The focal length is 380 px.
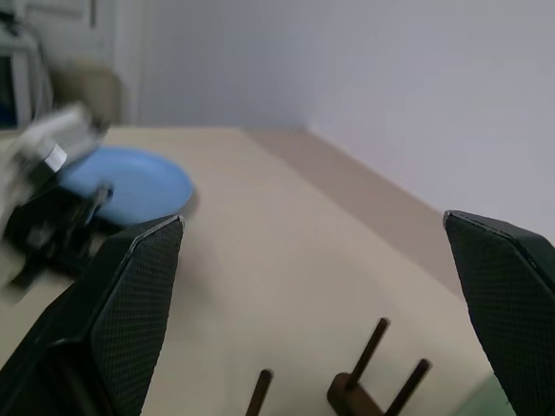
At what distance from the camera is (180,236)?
101mm

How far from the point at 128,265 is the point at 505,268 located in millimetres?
74

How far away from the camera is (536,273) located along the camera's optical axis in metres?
0.067

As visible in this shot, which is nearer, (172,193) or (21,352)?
(21,352)

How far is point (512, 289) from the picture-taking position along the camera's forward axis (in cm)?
7.3

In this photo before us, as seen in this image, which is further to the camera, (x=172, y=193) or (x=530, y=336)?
(x=172, y=193)

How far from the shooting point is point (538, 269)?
67mm

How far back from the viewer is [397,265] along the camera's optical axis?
1.708ft

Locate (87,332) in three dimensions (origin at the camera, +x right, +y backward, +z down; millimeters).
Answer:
(-29, -57, 19)

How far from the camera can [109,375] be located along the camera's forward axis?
0.204 ft

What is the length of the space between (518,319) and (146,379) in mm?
74

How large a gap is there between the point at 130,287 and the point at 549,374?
0.248ft

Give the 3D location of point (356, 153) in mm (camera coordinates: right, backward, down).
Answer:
(175, -830, -121)

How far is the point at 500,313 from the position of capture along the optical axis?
7.7 centimetres

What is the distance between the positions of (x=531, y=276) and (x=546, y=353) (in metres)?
0.013

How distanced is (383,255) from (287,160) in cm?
31.5

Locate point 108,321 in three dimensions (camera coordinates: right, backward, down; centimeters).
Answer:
(-2.8, -6.2, 1.9)

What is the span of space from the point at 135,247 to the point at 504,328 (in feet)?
0.248

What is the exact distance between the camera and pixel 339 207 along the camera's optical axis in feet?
2.099

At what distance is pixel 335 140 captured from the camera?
33.89 inches
